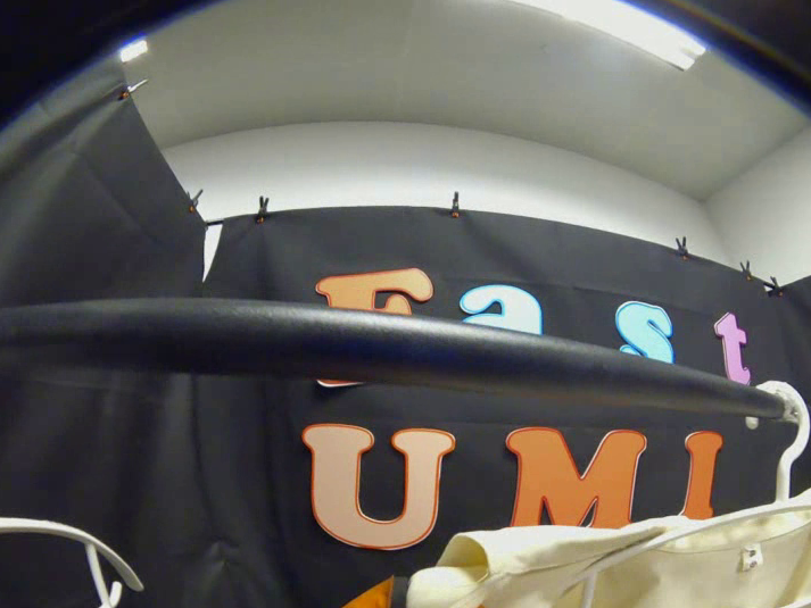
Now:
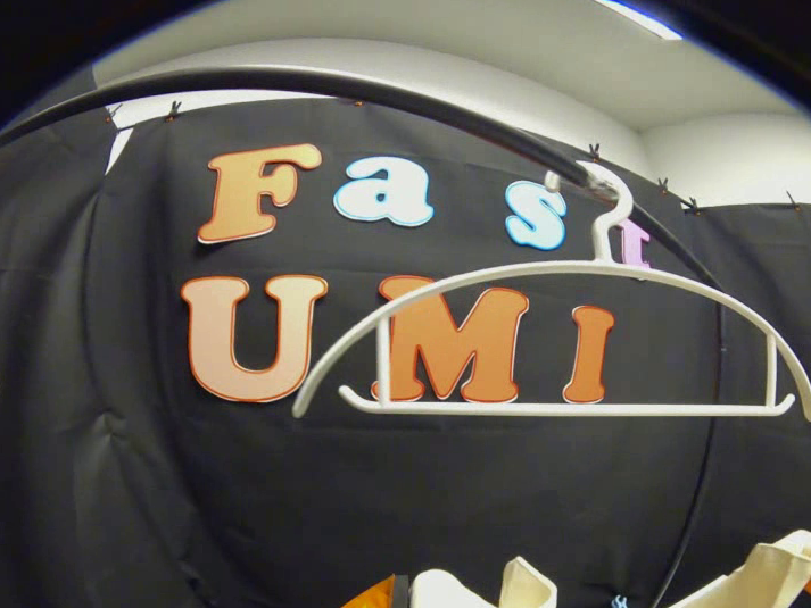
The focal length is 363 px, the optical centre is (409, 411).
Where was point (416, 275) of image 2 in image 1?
[542, 426]
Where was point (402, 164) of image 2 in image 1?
[514, 294]
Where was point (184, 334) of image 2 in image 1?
[306, 479]
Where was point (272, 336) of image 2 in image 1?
[399, 489]
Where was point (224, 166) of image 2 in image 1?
[333, 292]
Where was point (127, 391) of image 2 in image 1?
[240, 522]
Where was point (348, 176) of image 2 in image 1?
[463, 311]
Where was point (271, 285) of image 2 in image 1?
[397, 438]
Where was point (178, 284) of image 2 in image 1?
[297, 426]
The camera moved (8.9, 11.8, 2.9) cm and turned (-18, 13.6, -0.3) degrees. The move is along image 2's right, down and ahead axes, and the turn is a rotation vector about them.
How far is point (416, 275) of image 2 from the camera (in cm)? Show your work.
Same point in image 1: (542, 426)
Lens distortion: too large to triangulate
Estimated depth ≈ 72.9 cm
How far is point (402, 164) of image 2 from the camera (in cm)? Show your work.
Same point in image 1: (514, 294)
Lens distortion: too large to triangulate
Estimated depth ≈ 66.9 cm
